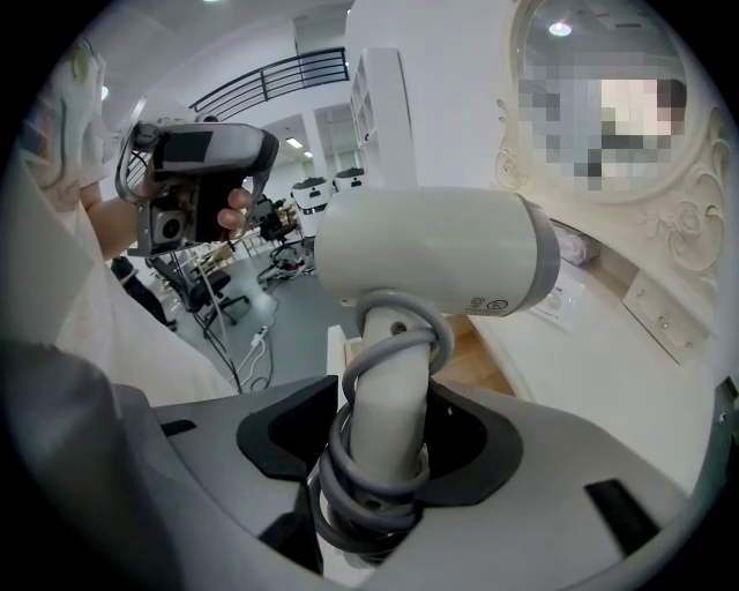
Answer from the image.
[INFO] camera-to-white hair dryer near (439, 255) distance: 83 millimeters
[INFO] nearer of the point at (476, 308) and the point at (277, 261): the point at (476, 308)
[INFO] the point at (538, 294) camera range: 81 millimeters
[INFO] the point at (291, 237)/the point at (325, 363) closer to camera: the point at (325, 363)
